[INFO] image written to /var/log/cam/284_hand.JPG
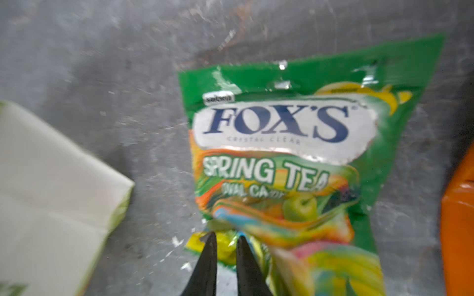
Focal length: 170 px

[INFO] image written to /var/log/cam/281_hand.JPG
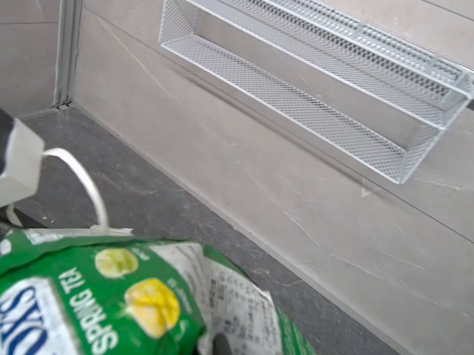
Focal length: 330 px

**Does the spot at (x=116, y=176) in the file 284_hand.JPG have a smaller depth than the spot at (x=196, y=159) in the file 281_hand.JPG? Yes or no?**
Yes

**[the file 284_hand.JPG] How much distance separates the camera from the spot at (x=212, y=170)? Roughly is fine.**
10 centimetres

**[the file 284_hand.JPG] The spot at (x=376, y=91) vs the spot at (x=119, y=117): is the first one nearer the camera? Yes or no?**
Yes

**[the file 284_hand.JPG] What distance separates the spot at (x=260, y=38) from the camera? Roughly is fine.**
12 centimetres

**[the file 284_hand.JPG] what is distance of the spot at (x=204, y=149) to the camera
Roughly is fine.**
10 centimetres

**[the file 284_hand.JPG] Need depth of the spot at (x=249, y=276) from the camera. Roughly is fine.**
6 centimetres

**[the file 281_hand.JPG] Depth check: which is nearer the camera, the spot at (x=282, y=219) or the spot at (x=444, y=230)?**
The spot at (x=444, y=230)

